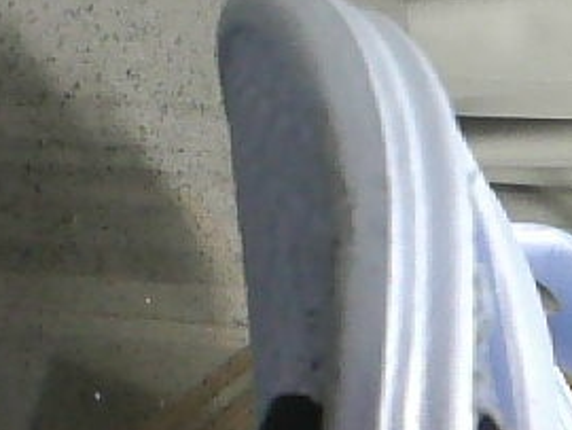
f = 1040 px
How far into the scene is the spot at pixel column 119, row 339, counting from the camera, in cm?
About 33.6 centimetres.
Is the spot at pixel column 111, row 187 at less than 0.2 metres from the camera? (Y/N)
N
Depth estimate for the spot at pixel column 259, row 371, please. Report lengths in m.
It's 0.131 metres away.
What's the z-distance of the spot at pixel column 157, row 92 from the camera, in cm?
Around 35.3 centimetres.
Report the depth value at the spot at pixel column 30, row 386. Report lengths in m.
0.284 metres.
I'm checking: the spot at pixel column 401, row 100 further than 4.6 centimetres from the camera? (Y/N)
Y
